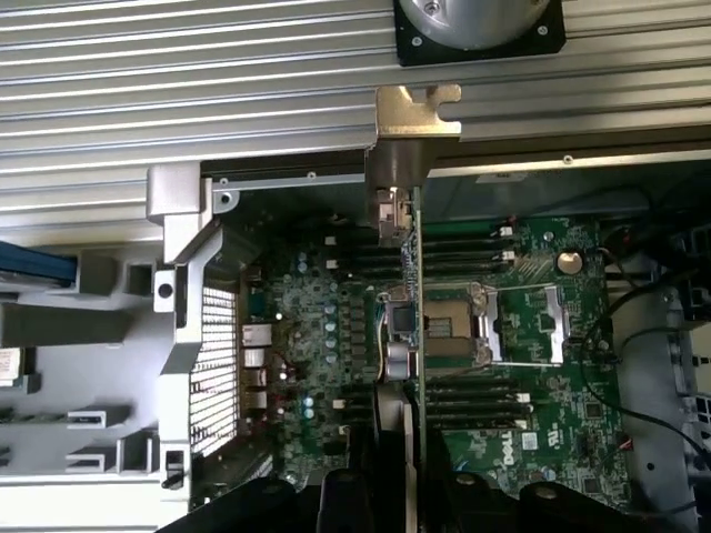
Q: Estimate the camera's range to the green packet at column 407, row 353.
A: not in frame
